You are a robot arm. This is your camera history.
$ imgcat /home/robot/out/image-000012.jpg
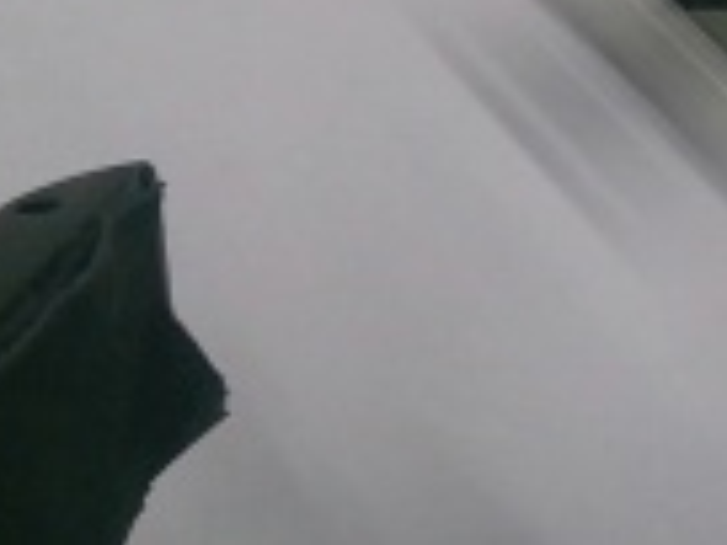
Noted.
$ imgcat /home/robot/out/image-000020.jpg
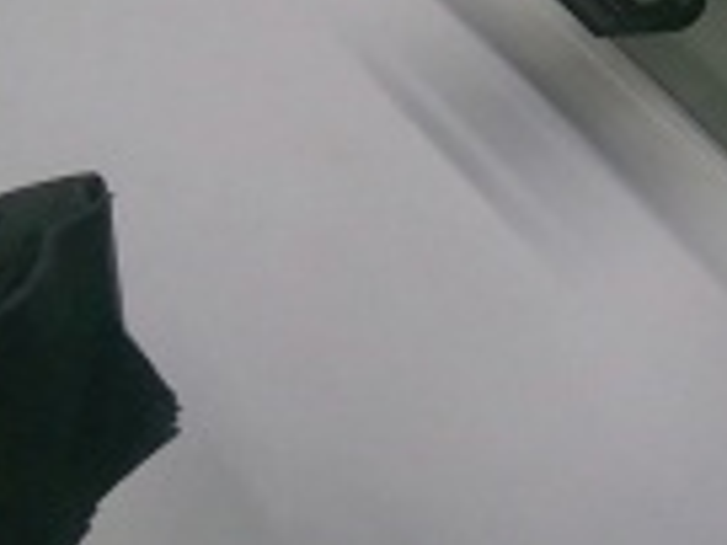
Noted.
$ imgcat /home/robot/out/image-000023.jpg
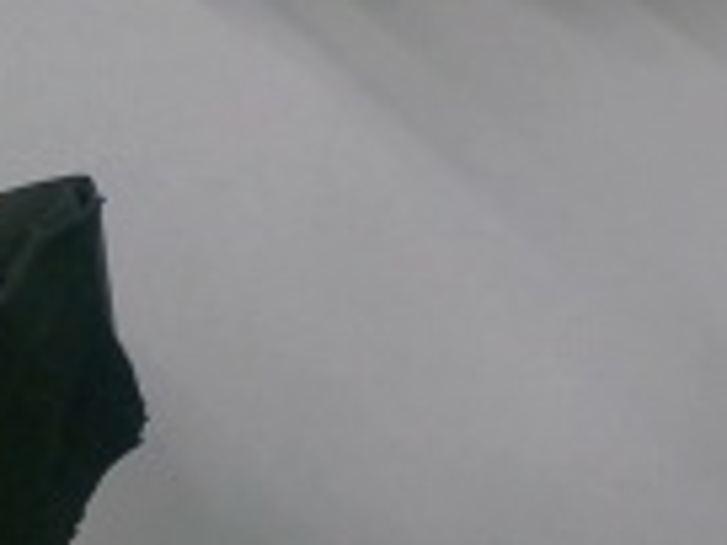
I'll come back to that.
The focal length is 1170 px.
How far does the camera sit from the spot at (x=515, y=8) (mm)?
About 195 millimeters

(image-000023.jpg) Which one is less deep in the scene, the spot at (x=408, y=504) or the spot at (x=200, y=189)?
The spot at (x=408, y=504)

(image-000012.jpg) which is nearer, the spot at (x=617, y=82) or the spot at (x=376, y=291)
The spot at (x=376, y=291)

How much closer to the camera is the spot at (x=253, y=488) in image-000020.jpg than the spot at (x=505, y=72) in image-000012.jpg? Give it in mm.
35 millimeters

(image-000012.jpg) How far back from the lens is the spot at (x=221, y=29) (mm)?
About 178 millimeters

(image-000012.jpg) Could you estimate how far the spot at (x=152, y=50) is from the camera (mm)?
About 173 millimeters

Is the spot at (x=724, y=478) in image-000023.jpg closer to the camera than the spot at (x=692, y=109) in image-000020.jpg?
Yes

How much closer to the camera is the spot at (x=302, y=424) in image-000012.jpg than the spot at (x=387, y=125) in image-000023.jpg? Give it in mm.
29 millimeters

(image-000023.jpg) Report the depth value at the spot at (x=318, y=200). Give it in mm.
About 160 millimeters

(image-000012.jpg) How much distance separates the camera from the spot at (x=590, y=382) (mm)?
About 150 millimeters

